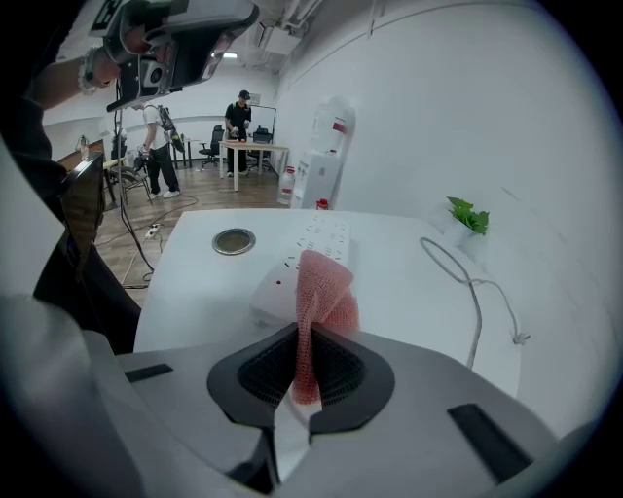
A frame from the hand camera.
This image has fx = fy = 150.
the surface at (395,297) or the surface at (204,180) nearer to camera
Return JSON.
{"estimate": "surface at (395,297)"}
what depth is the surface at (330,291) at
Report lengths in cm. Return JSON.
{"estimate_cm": 12}
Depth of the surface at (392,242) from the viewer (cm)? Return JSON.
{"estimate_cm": 34}
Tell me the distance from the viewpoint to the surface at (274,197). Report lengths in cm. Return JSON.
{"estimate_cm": 238}
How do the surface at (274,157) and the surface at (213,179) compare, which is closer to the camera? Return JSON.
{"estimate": "surface at (213,179)"}
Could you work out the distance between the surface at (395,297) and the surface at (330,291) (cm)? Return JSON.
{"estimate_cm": 15}
